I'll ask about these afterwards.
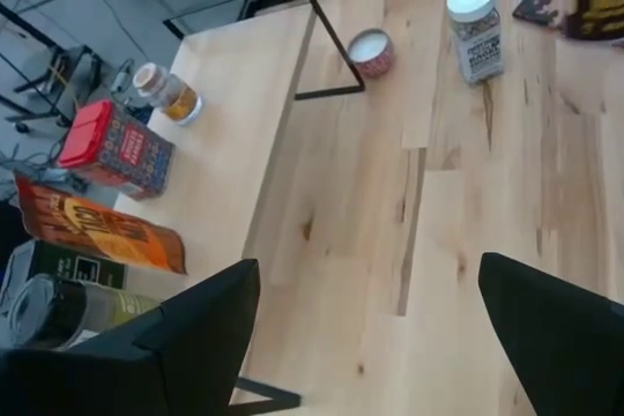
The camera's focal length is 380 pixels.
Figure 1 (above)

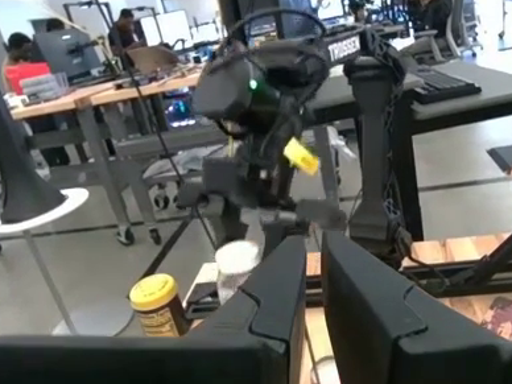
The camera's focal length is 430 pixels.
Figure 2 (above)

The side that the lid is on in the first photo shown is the left.
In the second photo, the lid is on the left.
